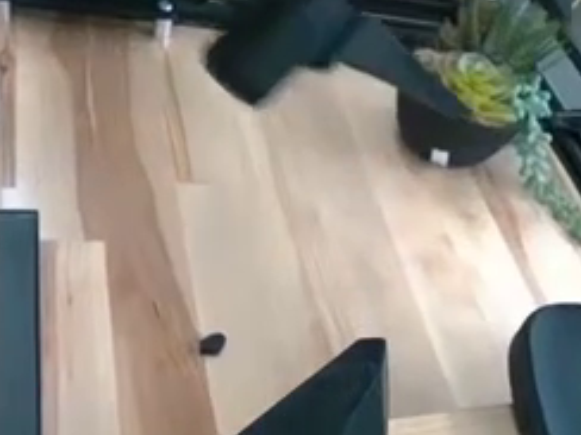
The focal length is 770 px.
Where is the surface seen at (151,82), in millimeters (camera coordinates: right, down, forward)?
(-93, -94, 565)

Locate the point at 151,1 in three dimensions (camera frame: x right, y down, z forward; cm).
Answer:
(-9.8, -15.8, 59.4)

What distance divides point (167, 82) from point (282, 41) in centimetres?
28.2

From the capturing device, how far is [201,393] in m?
0.401

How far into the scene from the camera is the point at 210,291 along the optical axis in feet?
1.469

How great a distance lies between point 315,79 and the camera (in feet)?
2.027

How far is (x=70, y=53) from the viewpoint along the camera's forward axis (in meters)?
0.565

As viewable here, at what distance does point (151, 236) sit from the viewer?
0.466 metres

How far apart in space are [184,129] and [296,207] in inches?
3.70

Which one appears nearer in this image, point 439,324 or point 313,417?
point 313,417

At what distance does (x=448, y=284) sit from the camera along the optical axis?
495mm

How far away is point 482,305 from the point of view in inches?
19.23

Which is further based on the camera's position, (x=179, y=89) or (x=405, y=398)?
(x=179, y=89)

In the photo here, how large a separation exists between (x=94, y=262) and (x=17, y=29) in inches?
8.26

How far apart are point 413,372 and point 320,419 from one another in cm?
37.4

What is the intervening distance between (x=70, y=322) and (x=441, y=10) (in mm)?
470

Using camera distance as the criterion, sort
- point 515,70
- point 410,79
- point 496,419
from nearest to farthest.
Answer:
point 410,79
point 496,419
point 515,70

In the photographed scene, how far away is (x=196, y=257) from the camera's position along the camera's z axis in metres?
0.462

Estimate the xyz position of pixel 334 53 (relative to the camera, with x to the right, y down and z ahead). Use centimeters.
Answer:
(1.8, -6.4, 30.1)

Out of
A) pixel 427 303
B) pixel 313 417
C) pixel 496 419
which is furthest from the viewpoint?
pixel 427 303

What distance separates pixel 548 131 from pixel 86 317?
0.403 meters

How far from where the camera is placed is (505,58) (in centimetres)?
54.9
